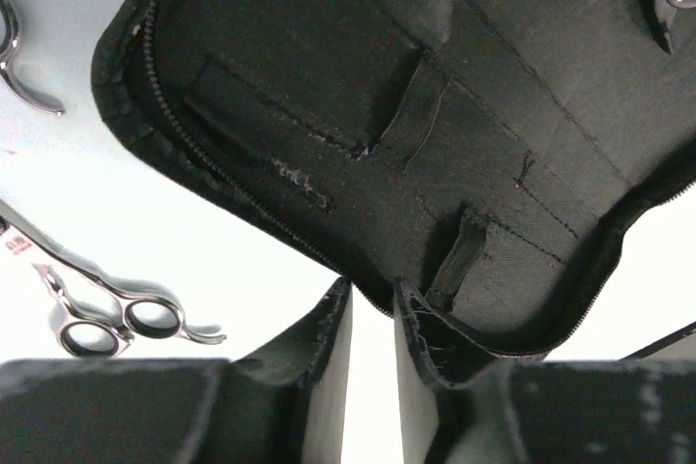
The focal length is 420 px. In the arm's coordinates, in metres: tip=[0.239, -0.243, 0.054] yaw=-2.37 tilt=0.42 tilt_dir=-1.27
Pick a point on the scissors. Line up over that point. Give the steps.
Scissors: at (125, 294)
Spot straight below the gripper: (370, 280)
Offset right in the image ≈ -0.102 m
Offset up in the image ≈ -0.020 m
Image right, in the arm's axes = (cos(yaw), sin(yaw)) = (cos(-2.37), sin(-2.37)) = (-0.717, -0.697)
Image up, in the arm's axes = (-sin(yaw), cos(yaw)) = (0.697, -0.717)
Move = offset right × image right + offset up × image up = -0.102 × (-0.717, -0.697) + (-0.020) × (0.697, -0.717) = (0.059, 0.085) m
New position = tip + move = (0.239, -0.243) + (0.059, 0.085) = (0.298, -0.158) m
Distance to move = √(0.059² + 0.085²) = 0.103 m
Lined up before the move (within 0.02 m)? 0.103 ≥ 0.02, so no
